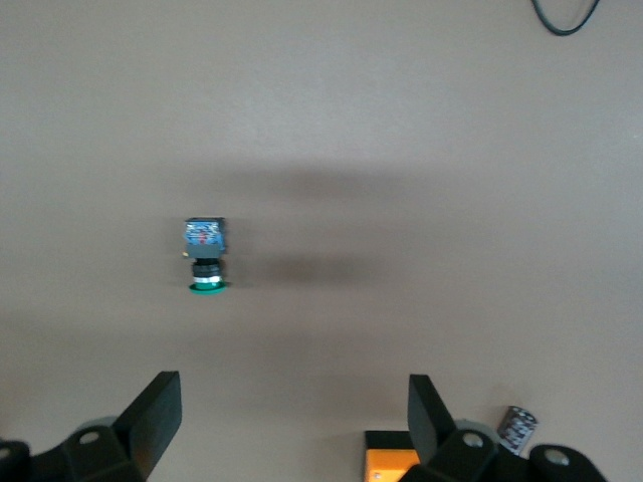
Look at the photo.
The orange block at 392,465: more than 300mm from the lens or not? yes
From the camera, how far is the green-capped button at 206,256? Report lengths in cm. approx. 39.8cm
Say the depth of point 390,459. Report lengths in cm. approx. 44.5cm
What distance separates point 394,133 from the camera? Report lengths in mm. approx. 400mm
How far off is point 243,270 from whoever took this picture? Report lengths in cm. approx. 43.2cm
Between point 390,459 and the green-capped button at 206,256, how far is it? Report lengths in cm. approx. 31.0cm
